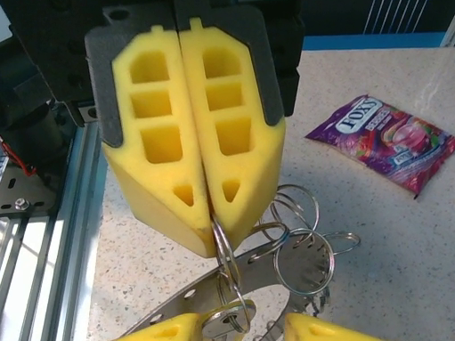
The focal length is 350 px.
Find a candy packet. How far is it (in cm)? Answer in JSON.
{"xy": [398, 144], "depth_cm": 44.5}
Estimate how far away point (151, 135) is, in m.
0.096
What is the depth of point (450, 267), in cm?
37.0
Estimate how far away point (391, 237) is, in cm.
39.0
